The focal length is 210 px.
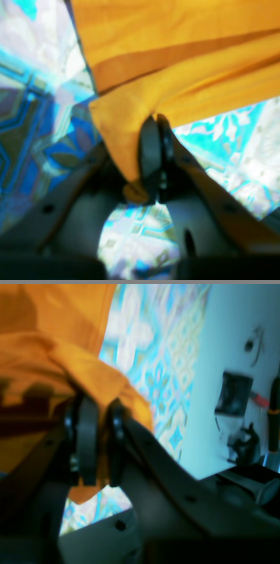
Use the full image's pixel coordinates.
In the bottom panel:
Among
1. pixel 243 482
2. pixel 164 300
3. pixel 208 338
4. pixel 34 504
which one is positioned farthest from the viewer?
pixel 243 482

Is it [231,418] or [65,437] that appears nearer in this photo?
[65,437]

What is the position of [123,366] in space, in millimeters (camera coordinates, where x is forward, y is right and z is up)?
(238, -19, 64)

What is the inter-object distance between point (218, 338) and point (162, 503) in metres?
0.373

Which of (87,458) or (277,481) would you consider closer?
(87,458)

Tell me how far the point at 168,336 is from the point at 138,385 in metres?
0.078

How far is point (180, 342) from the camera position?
304mm

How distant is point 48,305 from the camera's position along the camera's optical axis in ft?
0.486

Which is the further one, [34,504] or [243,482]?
[243,482]

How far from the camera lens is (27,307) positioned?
0.452 ft

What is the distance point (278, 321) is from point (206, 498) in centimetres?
65.3

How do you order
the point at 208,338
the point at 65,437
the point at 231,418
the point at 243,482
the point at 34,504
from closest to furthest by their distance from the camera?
the point at 34,504, the point at 65,437, the point at 208,338, the point at 231,418, the point at 243,482

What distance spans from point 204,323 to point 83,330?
0.228m

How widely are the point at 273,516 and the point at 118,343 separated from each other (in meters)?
1.257

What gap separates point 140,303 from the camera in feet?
0.781

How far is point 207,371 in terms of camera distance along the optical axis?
1.239ft

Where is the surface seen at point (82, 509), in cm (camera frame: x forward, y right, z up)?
(23.6, -6.6, -9.9)

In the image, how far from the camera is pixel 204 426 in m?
0.410

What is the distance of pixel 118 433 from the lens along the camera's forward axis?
92 mm

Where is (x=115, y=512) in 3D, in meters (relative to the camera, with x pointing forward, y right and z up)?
(0.281, -0.033, -0.118)

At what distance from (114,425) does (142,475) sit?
0.086ft

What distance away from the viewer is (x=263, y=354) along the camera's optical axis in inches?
21.58

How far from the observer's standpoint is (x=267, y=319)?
1.729 feet
